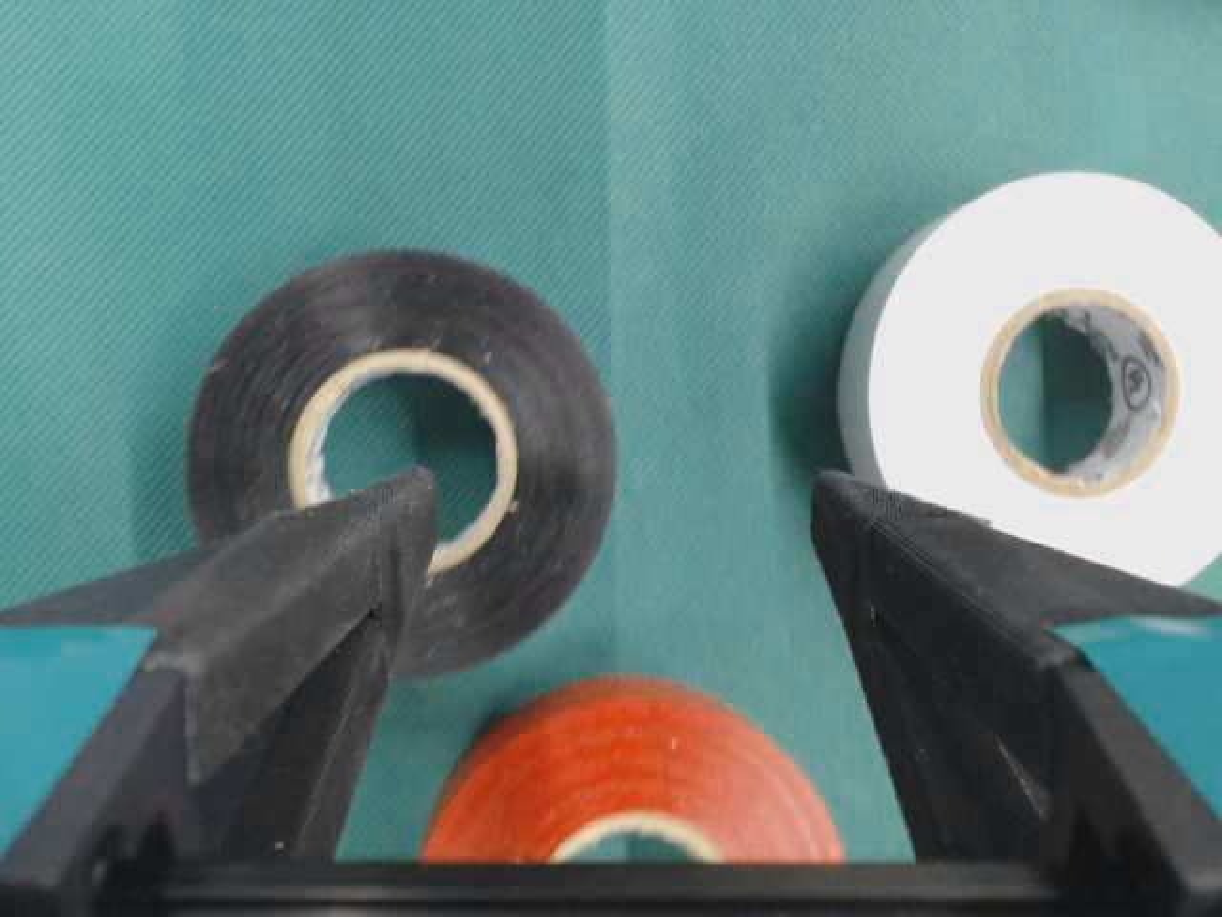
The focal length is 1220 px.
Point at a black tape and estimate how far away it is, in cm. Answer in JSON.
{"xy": [554, 402], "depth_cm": 20.0}
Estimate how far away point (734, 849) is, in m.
0.200
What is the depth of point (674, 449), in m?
0.222
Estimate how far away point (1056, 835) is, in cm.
9.0
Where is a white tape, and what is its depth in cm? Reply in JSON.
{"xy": [934, 362], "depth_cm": 20.7}
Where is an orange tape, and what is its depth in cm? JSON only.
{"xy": [638, 774], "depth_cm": 20.1}
